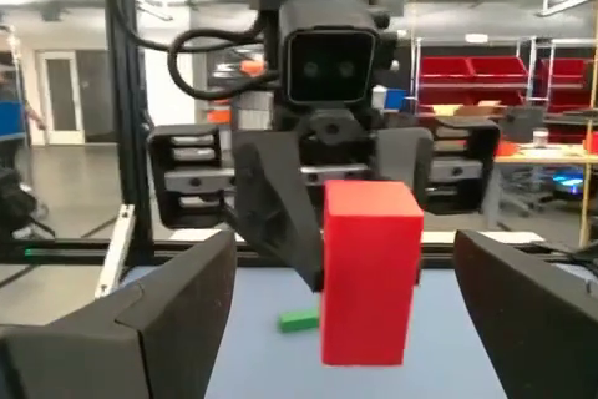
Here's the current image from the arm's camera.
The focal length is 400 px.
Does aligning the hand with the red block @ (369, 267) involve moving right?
Yes.
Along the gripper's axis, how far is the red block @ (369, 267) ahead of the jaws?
17 millimeters.
